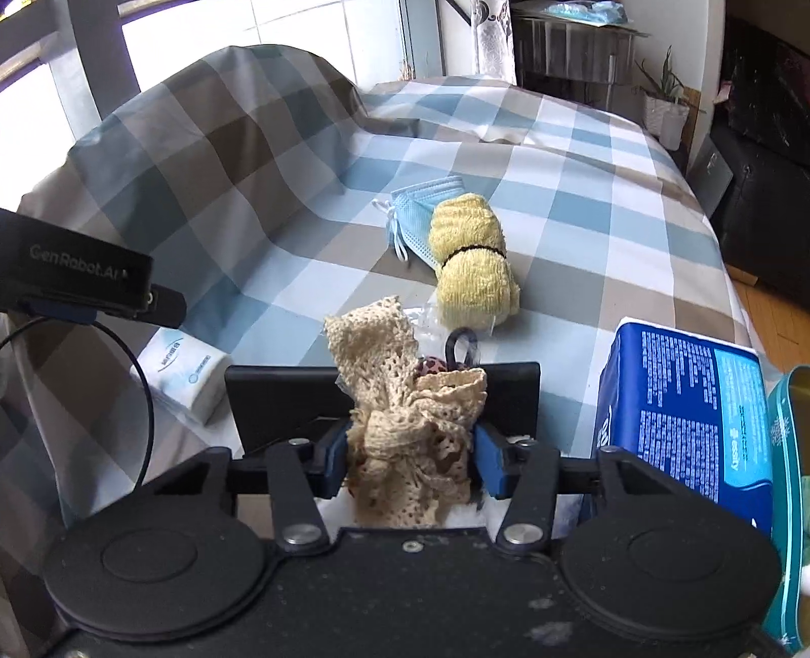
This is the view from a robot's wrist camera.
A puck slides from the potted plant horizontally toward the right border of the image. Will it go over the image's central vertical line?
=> no
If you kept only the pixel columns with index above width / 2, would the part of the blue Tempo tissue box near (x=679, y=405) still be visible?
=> yes
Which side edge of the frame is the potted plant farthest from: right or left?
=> left
